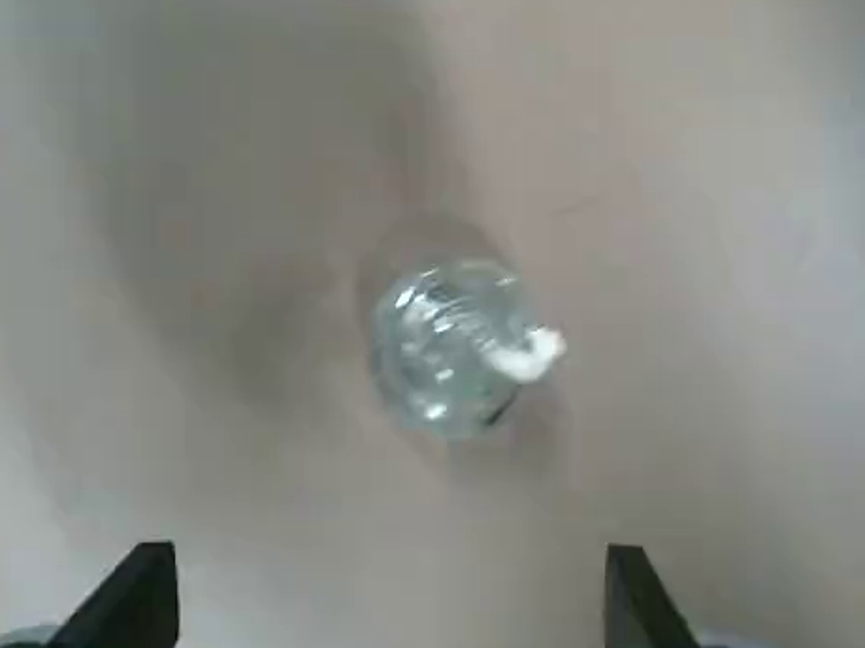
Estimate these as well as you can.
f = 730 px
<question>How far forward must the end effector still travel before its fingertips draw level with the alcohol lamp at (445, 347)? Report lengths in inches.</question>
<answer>8.1 inches</answer>
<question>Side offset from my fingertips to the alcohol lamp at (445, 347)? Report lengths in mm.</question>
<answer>right: 10 millimetres</answer>
